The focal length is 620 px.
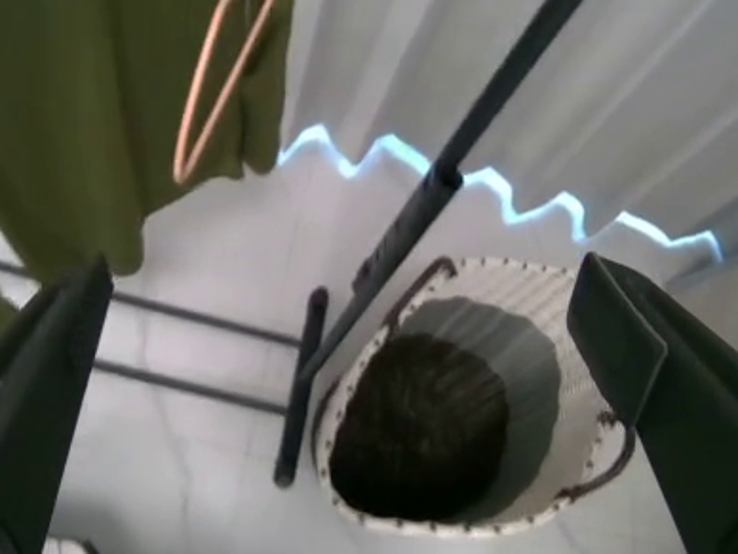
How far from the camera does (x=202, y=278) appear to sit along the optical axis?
4.081 feet

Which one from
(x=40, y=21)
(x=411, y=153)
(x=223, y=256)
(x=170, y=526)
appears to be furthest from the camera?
(x=411, y=153)

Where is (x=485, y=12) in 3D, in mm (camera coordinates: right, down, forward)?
(200, -462, 1111)

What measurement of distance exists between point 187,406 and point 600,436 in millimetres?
710

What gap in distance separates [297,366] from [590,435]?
1.855 feet

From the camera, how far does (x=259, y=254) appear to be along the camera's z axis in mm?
1302

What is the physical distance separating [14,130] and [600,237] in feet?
4.57

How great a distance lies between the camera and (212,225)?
129.4cm

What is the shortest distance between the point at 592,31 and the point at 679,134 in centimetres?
31.4

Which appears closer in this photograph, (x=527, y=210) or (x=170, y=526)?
(x=170, y=526)

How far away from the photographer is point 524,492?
3.004 ft

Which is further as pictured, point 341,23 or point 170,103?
point 341,23

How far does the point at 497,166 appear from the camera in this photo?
150.8 centimetres

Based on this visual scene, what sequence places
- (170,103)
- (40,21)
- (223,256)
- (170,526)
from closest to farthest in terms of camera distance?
(40,21)
(170,103)
(170,526)
(223,256)

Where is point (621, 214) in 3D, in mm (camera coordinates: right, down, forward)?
(579, -146, 1509)

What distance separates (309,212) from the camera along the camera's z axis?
137.5cm

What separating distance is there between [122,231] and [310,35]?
65.4cm

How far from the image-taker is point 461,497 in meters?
1.11

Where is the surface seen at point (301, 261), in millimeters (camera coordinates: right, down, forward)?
(-149, -34, 1323)

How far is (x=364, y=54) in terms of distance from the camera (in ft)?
3.96

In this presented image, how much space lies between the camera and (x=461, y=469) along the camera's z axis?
3.903 feet

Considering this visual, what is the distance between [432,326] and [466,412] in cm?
21.7

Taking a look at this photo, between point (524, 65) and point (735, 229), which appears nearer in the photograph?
point (524, 65)
